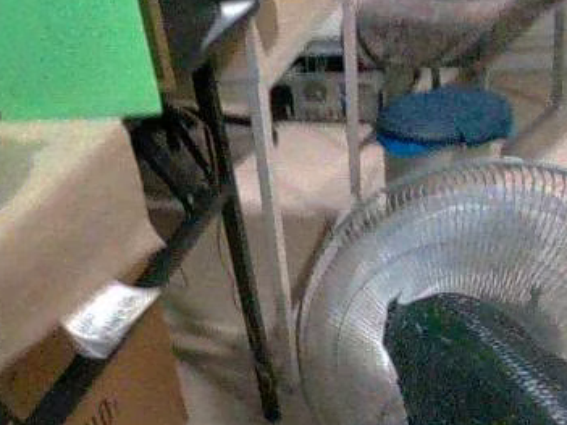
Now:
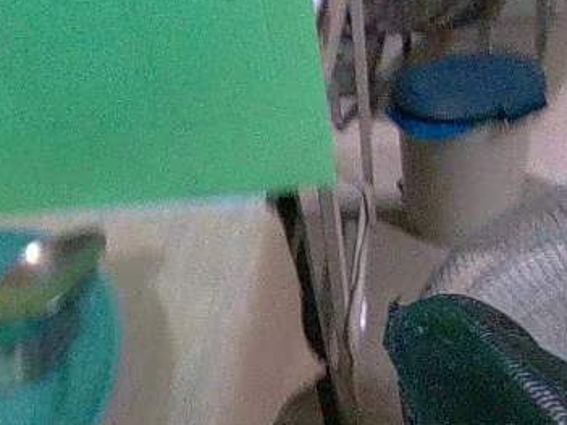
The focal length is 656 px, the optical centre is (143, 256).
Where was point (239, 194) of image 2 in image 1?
[110, 115]
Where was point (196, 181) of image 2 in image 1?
[84, 104]
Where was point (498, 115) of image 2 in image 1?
[459, 140]
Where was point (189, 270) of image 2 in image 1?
[58, 151]
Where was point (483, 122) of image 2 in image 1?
[445, 144]
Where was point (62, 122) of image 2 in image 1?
[6, 57]
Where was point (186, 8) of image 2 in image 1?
out of view
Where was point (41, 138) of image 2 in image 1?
out of view
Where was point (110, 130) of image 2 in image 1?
[33, 65]
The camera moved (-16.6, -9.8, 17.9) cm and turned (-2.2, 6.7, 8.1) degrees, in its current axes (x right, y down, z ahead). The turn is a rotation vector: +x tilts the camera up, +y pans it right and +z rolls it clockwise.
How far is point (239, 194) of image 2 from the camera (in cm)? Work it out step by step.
Same point in image 1: (110, 115)
Lens distortion: small
Without the rotation = (110, 115) rotated by (2.2, -6.7, -8.1) degrees = (10, 98)
Disparity in x = 10 − 239 = -229 px
Pixels from centre = 10 − 143 = -133 px
Depth = (focal length × move right − pixels from centre × move ahead) / disparity = (656 × (-16.6) − (-133) × 17.9) / (-229) = (-10889.6 − (-2380.7)) / (-229) = -8508.9 / (-229) = 37.2 cm
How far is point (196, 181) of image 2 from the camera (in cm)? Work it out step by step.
Same point in image 1: (84, 104)
Lens distortion: small
Without the rotation = (84, 104) rotated by (2.2, -6.7, -8.1) degrees = (-19, 90)
Disparity in x = -19 − 196 = -215 px
Pixels from centre = -19 − 143 = -162 px
Depth = (focal length × move right − pixels from centre × move ahead) / disparity = (656 × (-16.6) − (-162) × 17.9) / (-215) = (-10889.6 − (-2899.8)) / (-215) = -7989.8 / (-215) = 37.2 cm
